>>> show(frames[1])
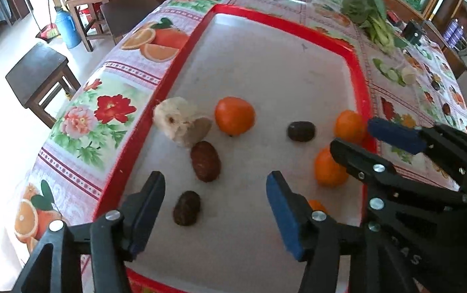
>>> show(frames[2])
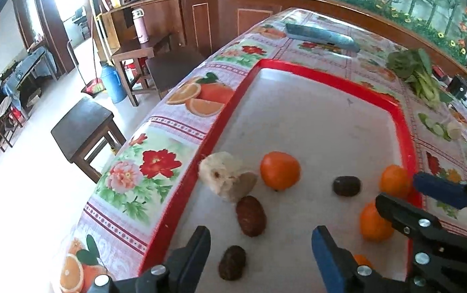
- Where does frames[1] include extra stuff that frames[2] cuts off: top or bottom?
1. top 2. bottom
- 2.
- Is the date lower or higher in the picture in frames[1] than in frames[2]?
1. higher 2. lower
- 1.
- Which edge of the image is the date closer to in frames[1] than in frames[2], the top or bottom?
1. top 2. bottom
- 1.
